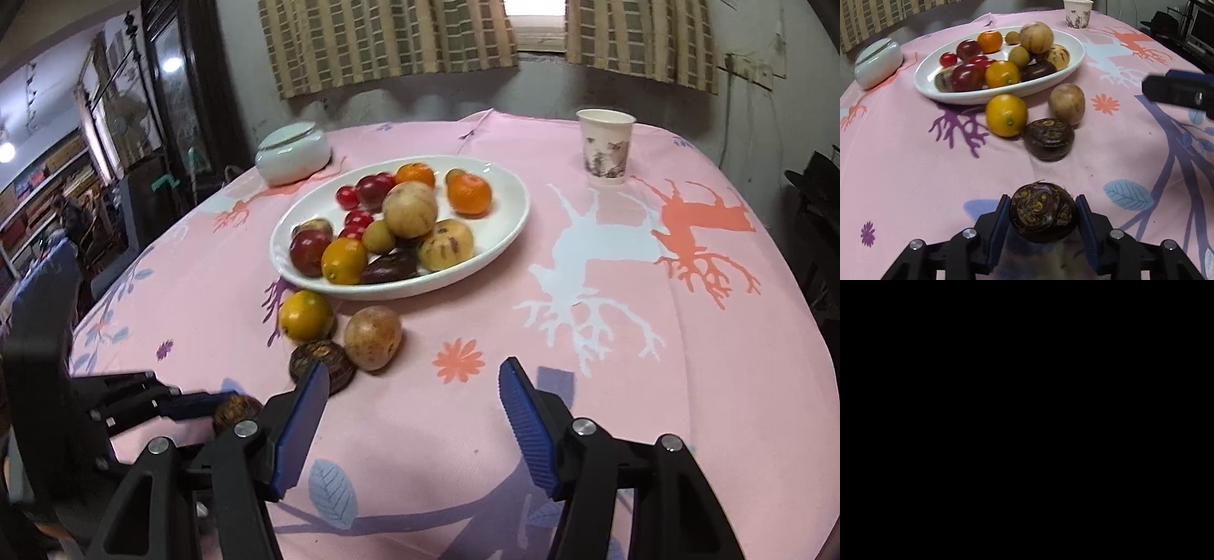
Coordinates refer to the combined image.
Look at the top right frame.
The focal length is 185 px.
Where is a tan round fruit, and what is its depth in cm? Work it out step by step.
Pixel: (1067, 104)
Edge pixels: (1050, 93), (1085, 111)
Size in the image = sqrt((1085 - 1050)**2 + (111 - 93)**2) = 39 px
Real size ~ 3.6 cm
Distance from the camera = focal length * real size / size in the image = 185 * 3.6 / 39 = 17.1 cm
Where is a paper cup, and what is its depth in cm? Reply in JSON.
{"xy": [1078, 9], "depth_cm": 32.5}
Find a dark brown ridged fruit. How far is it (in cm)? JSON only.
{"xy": [1043, 212], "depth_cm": 10.0}
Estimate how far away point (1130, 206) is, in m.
0.128
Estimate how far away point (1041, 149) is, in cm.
14.1
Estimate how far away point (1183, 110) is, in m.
0.198
